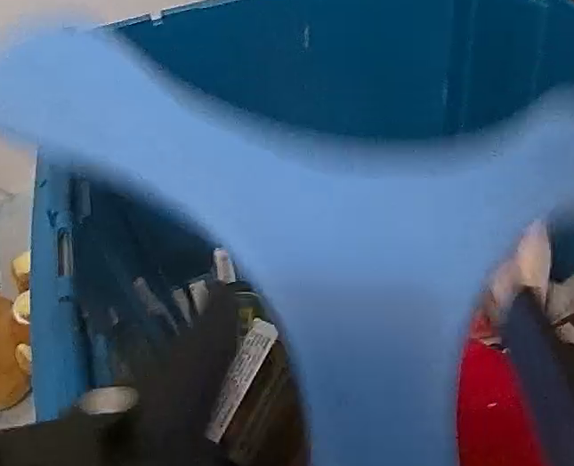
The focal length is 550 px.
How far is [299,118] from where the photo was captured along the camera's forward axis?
528mm

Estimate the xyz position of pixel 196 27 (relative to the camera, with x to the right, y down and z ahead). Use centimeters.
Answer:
(-8.2, -17.3, 44.1)

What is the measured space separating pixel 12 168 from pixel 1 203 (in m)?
0.055

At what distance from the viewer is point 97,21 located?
66.6 cm

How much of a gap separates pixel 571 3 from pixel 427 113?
228mm

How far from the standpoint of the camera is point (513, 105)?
0.472 m

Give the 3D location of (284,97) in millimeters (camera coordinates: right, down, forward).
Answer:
(-4, -128, 508)

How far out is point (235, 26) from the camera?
0.451 meters

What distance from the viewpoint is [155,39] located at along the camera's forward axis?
0.438 meters

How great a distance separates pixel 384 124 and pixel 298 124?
0.097 meters

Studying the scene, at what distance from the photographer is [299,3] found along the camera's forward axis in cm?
45.4

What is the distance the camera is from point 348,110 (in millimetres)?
539

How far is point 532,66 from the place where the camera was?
0.427m

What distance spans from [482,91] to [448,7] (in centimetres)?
9.3

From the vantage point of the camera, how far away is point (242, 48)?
1.529ft

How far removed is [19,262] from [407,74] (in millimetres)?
445

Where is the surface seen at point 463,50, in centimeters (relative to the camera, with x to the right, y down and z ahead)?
(17.9, -18.6, 51.6)
